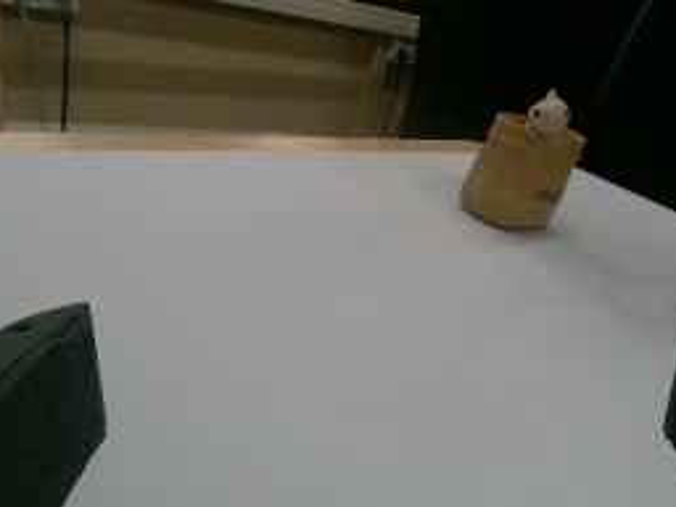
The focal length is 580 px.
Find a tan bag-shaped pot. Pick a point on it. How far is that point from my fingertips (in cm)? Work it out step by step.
Where the fingertips would meet: pixel (376, 327), depth ~ 11.2 cm
Tan bag-shaped pot: pixel (516, 178), depth ~ 44.2 cm
Ahead = object depth - fingertip depth = 44.2 - 11.2 = 33.0 cm
Right of the fingertips ~ 13.8 cm
Down from the fingertips ~ -10.9 cm
Straight-line distance = sqrt(ahead**2 + right**2 + down**2) = sqrt(33.0**2 + 13.8**2 + (-10.9)**2) = 37.4 cm
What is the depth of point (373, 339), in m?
0.280
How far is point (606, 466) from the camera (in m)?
0.238
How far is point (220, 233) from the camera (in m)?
0.338
